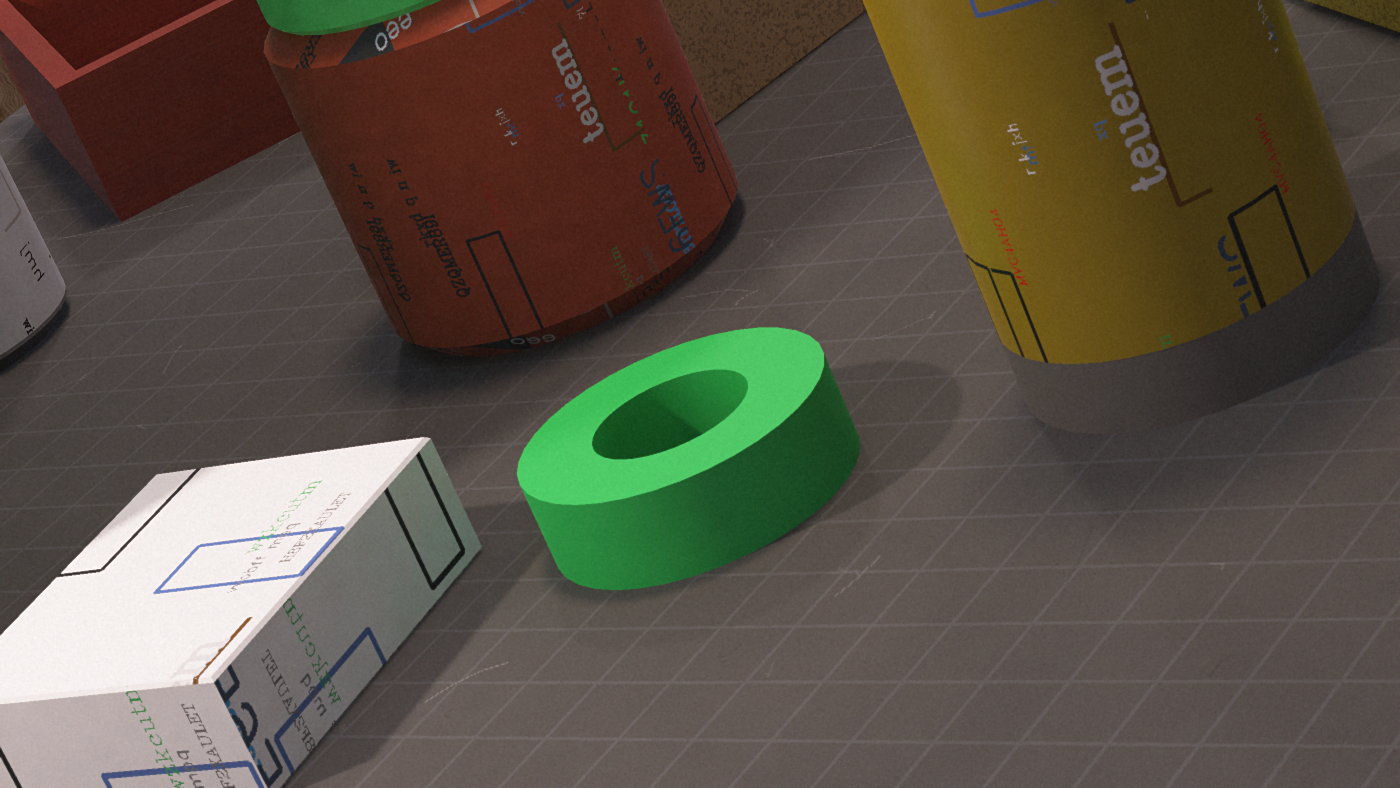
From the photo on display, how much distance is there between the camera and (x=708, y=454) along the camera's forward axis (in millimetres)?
757

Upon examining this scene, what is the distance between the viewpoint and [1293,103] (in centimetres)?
73.0

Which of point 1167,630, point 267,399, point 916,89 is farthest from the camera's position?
point 267,399

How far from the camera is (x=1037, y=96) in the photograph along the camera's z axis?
2.337 feet

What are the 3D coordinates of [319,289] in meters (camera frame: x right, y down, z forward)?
(-0.090, -0.025, 0.975)

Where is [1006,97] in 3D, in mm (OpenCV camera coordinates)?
(53, -52, 715)

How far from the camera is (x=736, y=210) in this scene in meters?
0.92

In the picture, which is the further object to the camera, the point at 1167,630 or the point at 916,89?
the point at 916,89

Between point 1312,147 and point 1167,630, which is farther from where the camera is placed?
point 1312,147

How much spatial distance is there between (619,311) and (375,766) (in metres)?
0.17

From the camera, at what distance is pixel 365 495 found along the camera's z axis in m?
0.78

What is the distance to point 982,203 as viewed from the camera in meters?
0.73

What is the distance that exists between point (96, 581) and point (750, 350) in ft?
0.44

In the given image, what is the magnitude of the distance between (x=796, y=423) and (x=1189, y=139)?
0.09 meters

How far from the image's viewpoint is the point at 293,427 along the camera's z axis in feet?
2.96

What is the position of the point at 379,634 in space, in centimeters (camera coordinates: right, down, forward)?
(-6.0, 4.5, 77.6)

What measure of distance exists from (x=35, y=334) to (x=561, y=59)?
0.21 metres

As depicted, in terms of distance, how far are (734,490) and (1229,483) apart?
9.6cm

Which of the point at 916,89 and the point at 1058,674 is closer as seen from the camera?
the point at 1058,674

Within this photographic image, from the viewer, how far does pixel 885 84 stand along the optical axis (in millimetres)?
950

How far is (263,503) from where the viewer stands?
2.616 ft

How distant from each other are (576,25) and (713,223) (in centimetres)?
5.8

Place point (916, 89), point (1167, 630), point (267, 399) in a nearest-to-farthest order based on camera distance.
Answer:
1. point (1167, 630)
2. point (916, 89)
3. point (267, 399)
